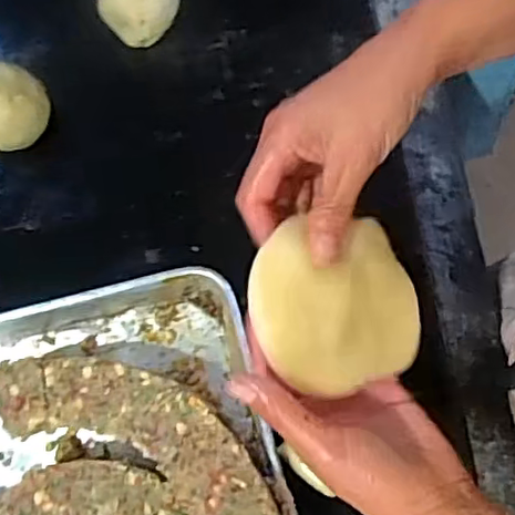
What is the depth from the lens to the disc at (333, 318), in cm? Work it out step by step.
Edge pixels: (303, 216), (303, 394)
Actual span across the line of sight ≈ 10.0 cm
Span in pixels = 394 − 216 = 178 px
Focal length ≈ 680 px
Depth = focal length × actual span ÷ span in pixels = 680 × 10.0 ÷ 178 = 38.2 cm
